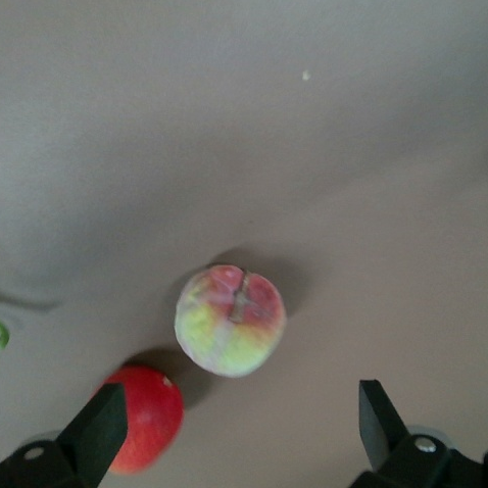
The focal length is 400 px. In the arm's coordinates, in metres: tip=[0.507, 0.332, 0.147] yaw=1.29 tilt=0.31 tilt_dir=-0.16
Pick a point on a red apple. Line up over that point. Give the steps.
Red apple: at (144, 416)
Spot straight below the gripper: (244, 243)
Offset right in the picture: about -0.077 m
Offset up in the picture: about -0.110 m
Picture right, in the arm's axes = (cos(yaw), sin(yaw)) = (cos(1.29), sin(1.29)) = (0.277, 0.961)
Picture up, in the arm's axes = (-sin(yaw), cos(yaw)) = (-0.961, 0.277)
Move = offset right * picture right + offset up * picture up = -0.077 * (0.277, 0.961) + (-0.110) * (-0.961, 0.277) = (0.084, -0.104) m
New position = tip + move = (0.507, 0.332) + (0.084, -0.104) = (0.591, 0.228) m
Distance to move = sqrt(0.084^2 + (-0.104)^2) = 0.134 m
Lined up before the move (within 0.02 m)? 0.134 >= 0.02, so no
